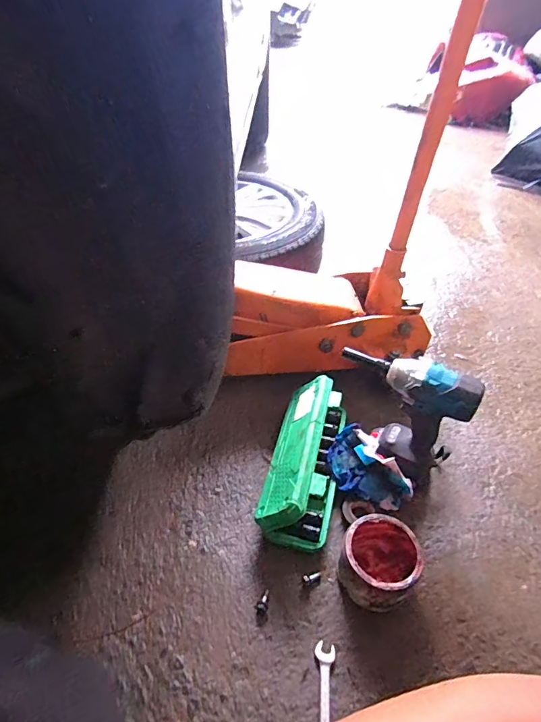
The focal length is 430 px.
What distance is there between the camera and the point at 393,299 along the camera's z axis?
0.834 metres

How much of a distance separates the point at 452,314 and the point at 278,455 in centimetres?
65.3

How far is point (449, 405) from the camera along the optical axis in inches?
23.66

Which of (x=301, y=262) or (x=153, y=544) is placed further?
(x=301, y=262)

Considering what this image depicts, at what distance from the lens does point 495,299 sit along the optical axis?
3.776 feet

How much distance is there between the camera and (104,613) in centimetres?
58.6

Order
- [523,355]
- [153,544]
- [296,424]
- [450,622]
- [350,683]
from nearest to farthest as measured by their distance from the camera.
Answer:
[350,683] < [450,622] < [153,544] < [296,424] < [523,355]

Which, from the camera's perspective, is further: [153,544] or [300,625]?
[153,544]

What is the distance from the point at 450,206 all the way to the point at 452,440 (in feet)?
3.836

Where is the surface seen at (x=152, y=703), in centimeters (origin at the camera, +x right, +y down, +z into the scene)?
(-14.1, 40.9, 51.6)

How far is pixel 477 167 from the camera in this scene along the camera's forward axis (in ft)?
6.322

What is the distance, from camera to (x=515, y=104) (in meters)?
1.896

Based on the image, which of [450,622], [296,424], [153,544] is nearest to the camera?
[450,622]

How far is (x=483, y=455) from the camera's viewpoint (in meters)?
0.788

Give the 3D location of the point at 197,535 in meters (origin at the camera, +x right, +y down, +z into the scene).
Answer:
(-0.112, 0.269, 0.667)

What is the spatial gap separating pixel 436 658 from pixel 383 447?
0.955ft

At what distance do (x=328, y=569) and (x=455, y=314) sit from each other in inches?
29.06

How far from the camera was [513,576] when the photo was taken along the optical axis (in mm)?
631

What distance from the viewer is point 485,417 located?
854 mm

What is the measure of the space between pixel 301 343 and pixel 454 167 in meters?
1.618

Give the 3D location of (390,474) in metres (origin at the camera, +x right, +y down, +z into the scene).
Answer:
(0.195, 0.184, 0.699)

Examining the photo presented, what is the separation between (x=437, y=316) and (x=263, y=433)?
0.562 meters

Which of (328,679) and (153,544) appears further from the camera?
(153,544)
